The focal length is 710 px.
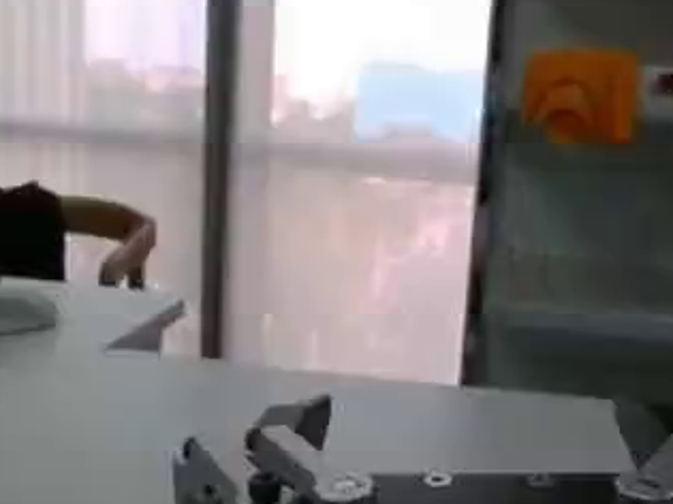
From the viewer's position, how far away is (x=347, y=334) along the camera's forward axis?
1.94m

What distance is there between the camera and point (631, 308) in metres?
1.18

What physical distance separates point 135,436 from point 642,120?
36.81 inches

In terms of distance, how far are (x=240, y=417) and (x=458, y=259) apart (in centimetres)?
129.0

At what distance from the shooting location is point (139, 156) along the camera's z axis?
6.696 feet

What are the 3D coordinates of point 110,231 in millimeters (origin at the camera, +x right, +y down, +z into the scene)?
(-565, -53, 1882)

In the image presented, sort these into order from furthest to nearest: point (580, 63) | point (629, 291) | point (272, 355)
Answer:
point (272, 355)
point (629, 291)
point (580, 63)

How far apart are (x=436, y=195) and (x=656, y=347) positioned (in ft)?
2.15

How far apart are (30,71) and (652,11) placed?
1.67m

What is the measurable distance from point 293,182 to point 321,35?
38.9 centimetres

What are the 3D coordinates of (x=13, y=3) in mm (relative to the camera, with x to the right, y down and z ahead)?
(-885, -693, 2074)

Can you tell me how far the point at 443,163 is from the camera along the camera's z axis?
178.4 cm

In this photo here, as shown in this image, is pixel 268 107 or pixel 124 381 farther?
pixel 268 107

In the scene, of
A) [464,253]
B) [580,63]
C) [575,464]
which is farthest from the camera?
[464,253]

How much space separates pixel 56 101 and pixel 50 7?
0.26m

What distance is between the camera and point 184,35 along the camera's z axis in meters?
1.95

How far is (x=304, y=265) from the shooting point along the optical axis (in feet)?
6.36

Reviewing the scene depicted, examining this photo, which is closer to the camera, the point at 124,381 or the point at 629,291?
the point at 124,381

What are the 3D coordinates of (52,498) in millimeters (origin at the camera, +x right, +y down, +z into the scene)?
(-174, 153, 467)

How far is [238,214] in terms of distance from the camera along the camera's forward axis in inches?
77.47

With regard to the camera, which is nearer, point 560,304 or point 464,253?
point 560,304

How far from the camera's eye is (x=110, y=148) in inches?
81.22

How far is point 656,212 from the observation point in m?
1.48
